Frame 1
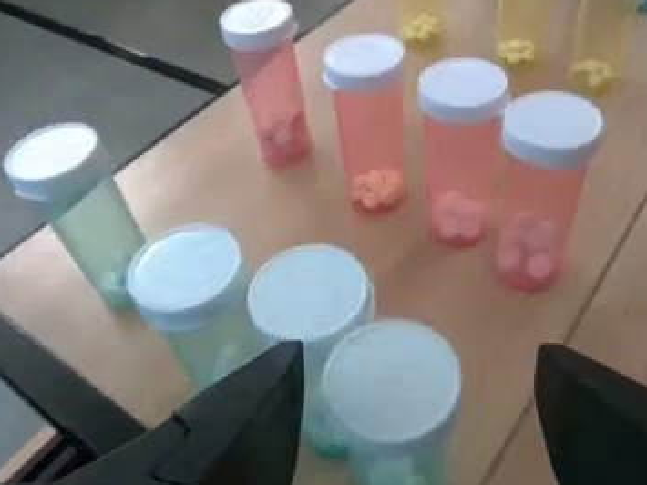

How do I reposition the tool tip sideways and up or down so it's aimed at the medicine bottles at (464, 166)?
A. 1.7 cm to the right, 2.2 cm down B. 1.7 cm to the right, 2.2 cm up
B. 1.7 cm to the right, 2.2 cm up
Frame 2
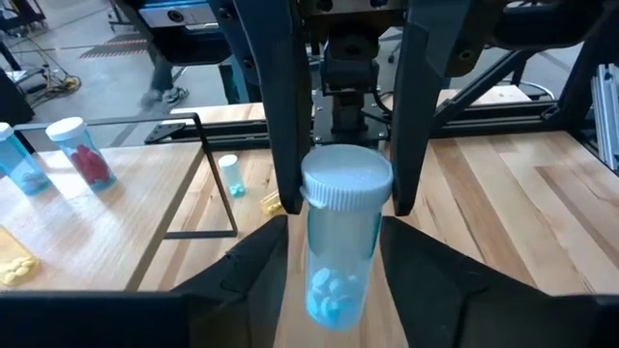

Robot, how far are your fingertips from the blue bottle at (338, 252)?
0.7 cm
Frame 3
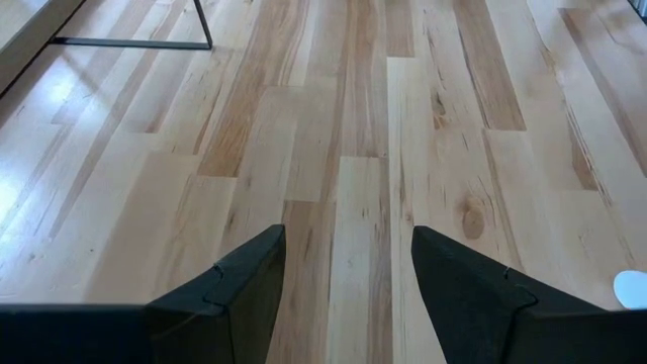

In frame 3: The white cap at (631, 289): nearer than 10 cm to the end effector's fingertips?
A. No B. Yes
A. No
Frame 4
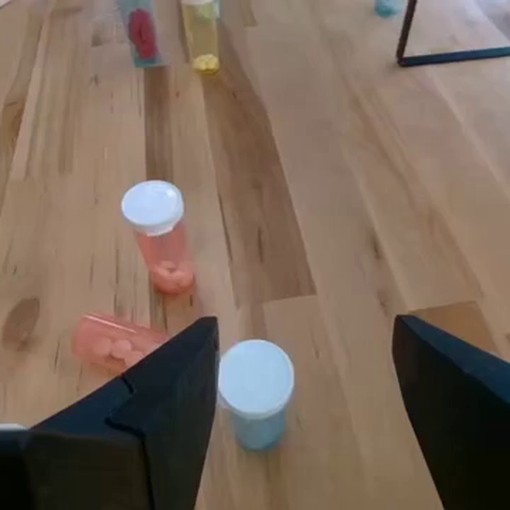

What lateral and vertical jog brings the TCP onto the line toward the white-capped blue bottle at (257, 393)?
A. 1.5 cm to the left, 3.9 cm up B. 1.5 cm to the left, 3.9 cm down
B. 1.5 cm to the left, 3.9 cm down
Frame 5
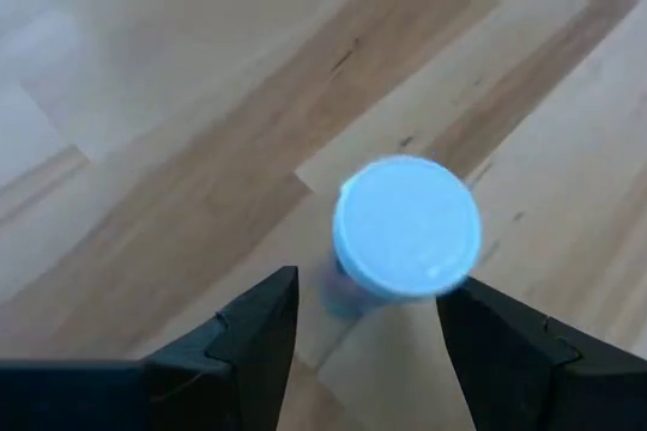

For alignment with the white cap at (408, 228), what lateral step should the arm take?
0.2 cm to the right
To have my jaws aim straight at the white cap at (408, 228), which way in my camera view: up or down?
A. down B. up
B. up
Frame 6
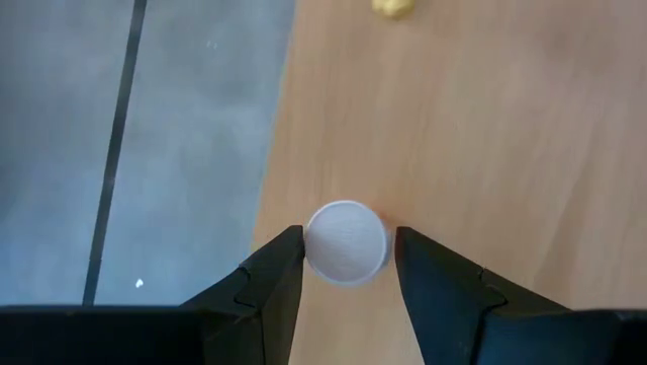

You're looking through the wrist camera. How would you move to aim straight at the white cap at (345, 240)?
0.4 cm to the left, 0.6 cm up
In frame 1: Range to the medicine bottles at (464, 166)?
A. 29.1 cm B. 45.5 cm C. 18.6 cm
C. 18.6 cm
